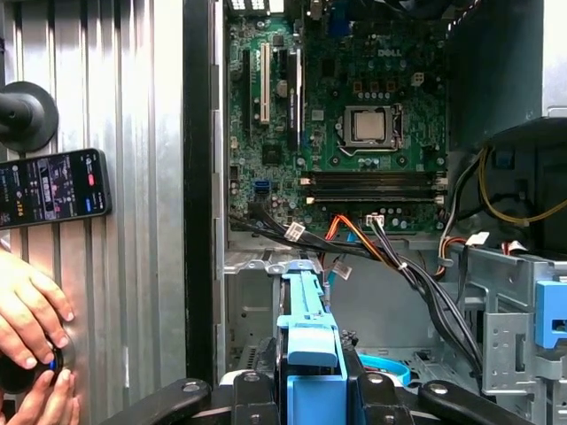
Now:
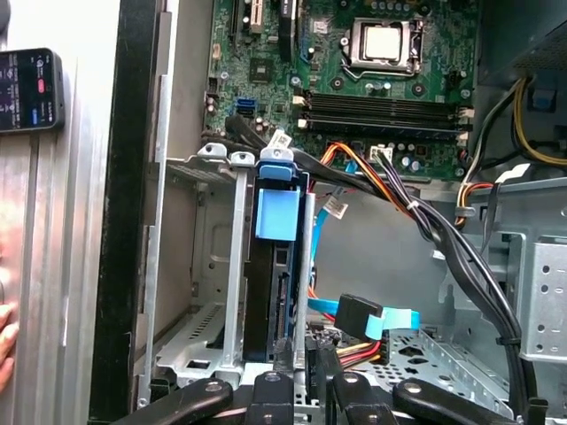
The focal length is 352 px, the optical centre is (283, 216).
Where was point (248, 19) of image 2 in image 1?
[258, 116]
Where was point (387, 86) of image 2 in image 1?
[376, 161]
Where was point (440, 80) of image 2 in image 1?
[419, 151]
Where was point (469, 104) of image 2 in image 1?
[444, 170]
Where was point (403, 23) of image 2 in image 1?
[385, 108]
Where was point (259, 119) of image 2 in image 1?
[274, 198]
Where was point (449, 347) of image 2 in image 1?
[440, 367]
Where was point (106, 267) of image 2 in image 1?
[191, 357]
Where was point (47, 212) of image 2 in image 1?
[104, 280]
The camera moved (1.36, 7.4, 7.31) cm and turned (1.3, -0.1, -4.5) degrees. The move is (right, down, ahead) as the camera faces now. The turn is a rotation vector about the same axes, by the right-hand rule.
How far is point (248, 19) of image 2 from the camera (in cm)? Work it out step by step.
Match in image 1: (258, 116)
Lens distortion: small
Without the rotation = (258, 116) rotated by (-1.3, 0.1, 4.5) degrees = (266, 123)
Parallax in y = 123 - 19 = 104 px
Pixels from centre = 123 - 216 = -93 px
Depth = (focal length · move down - pixels from centre · move ahead) / parallax = (352 · 7.4 - (-93) · 7.31) / 104 = (2604.8 - (-679.83)) / 104 = 3284.63 / 104 = 31.6 cm
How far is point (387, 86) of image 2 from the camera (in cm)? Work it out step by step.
Match in image 1: (376, 161)
Lens distortion: small
Without the rotation = (376, 161) rotated by (-1.3, 0.1, 4.5) degrees = (380, 177)
Parallax in y = 177 - 86 = 91 px
Pixels from centre = 177 - 216 = -39 px
Depth = (focal length · move down - pixels from centre · move ahead) / parallax = (352 · 7.4 - (-39) · 7.31) / 91 = (2604.8 - (-285.09)) / 91 = 2889.89 / 91 = 31.8 cm
